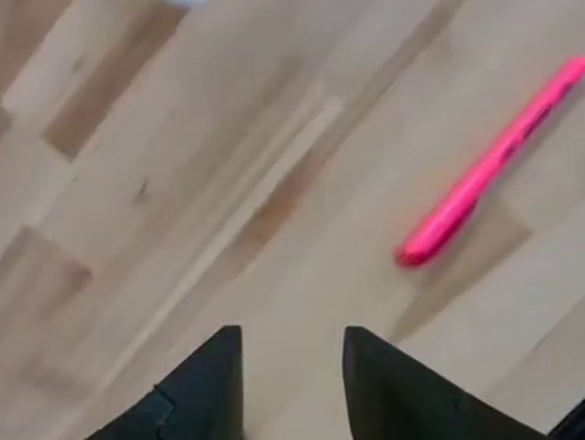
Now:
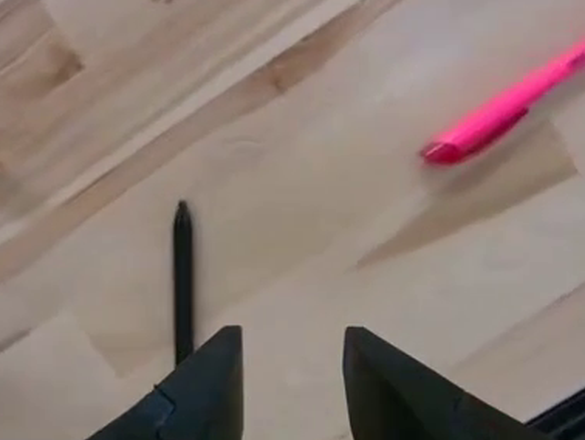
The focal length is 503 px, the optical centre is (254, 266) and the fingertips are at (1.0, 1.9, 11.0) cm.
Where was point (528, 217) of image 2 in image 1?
[499, 281]
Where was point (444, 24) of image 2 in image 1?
[388, 146]
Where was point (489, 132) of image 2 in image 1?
[450, 226]
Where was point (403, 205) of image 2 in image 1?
[393, 301]
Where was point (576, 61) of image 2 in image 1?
[507, 152]
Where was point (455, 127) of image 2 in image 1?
[421, 229]
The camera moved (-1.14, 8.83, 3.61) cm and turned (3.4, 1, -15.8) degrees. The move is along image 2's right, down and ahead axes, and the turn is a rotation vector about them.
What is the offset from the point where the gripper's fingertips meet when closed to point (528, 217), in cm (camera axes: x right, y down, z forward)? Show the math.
Same point in image 1: (499, 281)
Lens distortion: small
Without the rotation = (499, 281) rotated by (-3.4, -1, 15.8) degrees = (473, 375)
Parallax in y = 375 − 217 = 158 px
Pixels from centre = 375 − 266 = 109 px
Depth = (focal length × move down − pixels from centre × move ahead) / parallax = (503 × 8.83 − 109 × 3.61) / 158 = (4441.49 − 393.49) / 158 = 4048 / 158 = 25.6 cm
Right of the camera ≈ 14.1 cm
Down from the camera ≈ -2.5 cm
Offset = (right, down, depth) − fingertips = (14.1, -2.5, 25.6) − (1.0, 1.9, 11.0) = (13.1, -4.4, 14.6) cm
If I closed now, would that point be between the fingertips? no
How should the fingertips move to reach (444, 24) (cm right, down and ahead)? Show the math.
Same point in image 1: (388, 146)
Lens distortion: small
Without the rotation = (388, 146) rotated by (-3.4, -1, 15.8) degrees = (401, 216)
Parallax in y = 216 − 24 = 192 px
Pixels from centre = 216 − 266 = -50 px
Depth = (focal length × move down − pixels from centre × move ahead) / parallax = (503 × 8.83 − (-50) × 3.61) / 192 = (4441.49 − (-180.5)) / 192 = 4621.99 / 192 = 24.1 cm
Right of the camera = (x − centre x) × depth / focal length = (444 − 254) × 24.1 / 503 = 9.1 cm
Down from the camera = (y − centre y) × depth / focal length = (24 − 266) × 24.1 / 503 = -11.6 cm
Offset = (right, down, depth) − fingertips = (9.1, -11.6, 24.1) − (1.0, 1.9, 11.0) = (8.1, -13.5, 13.1) cm
If I closed now, would that point be between the fingertips? no
